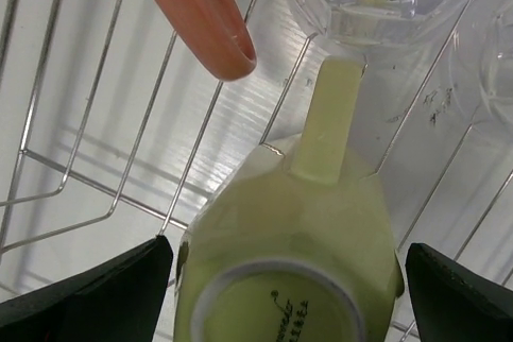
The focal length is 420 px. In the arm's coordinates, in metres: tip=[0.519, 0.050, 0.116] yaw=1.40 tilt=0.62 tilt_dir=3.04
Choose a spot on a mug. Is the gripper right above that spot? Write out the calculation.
Mug: pixel (290, 285)
Spot straight below the gripper: (287, 249)
Error right in the image ≈ 0.005 m
Error up in the image ≈ 0.007 m (measured parallel to the ground, though from here the point appears below the landing spot)
Image right, in the arm's axes = (cos(yaw), sin(yaw)) = (cos(1.40), sin(1.40)) = (0.170, 0.985)
Image up, in the arm's axes = (-sin(yaw), cos(yaw)) = (-0.985, 0.170)
Move = error right × image right + error up × image up = 0.005 × (0.170, 0.985) + 0.007 × (-0.985, 0.170) = (-0.006, 0.006) m
Target = tip + move = (0.519, 0.050) + (-0.006, 0.006) = (0.513, 0.056) m
Length of the move = √((-0.006)² + 0.006²) = 0.008 m
Lined up (within 0.02 m)? 0.008 < 0.02, so yes
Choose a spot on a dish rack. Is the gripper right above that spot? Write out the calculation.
Dish rack: pixel (104, 136)
Spot straight below the gripper: (287, 249)
Error right in the image ≈ -0.120 m
Error up in the image ≈ 0.026 m
Image right, in the arm's axes = (cos(yaw), sin(yaw)) = (cos(1.40), sin(1.40)) = (0.170, 0.985)
Image up, in the arm's axes = (-sin(yaw), cos(yaw)) = (-0.985, 0.170)
Move = error right × image right + error up × image up = -0.120 × (0.170, 0.985) + 0.026 × (-0.985, 0.170) = (-0.046, -0.114) m
Target = tip + move = (0.519, 0.050) + (-0.046, -0.114) = (0.473, -0.064) m
Length of the move = √((-0.046)² + (-0.114)²) = 0.123 m
Lined up (within 0.02 m)? 0.123 ≥ 0.02, so no
